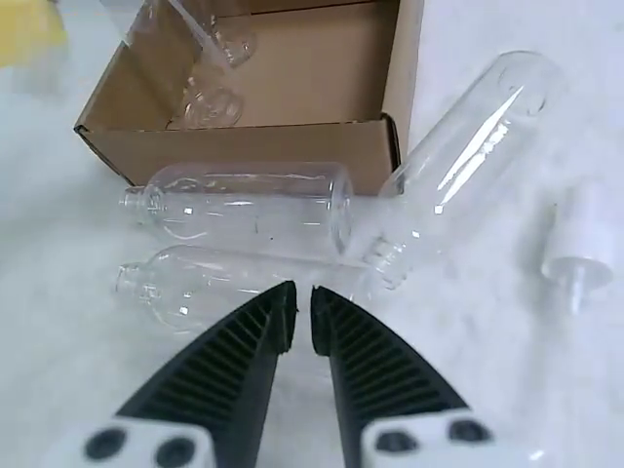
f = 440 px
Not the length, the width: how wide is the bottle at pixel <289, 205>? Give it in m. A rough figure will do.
0.04 m
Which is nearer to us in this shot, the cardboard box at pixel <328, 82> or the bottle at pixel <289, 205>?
the bottle
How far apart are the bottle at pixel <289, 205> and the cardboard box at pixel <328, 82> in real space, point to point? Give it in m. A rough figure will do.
0.11 m
